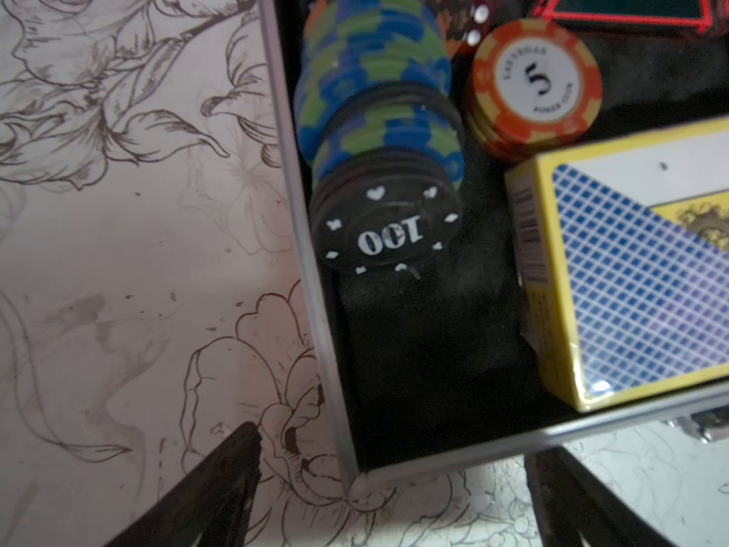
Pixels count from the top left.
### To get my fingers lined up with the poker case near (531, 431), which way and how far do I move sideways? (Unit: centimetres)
right 3.6

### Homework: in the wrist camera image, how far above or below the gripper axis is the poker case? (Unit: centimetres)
up 1.7

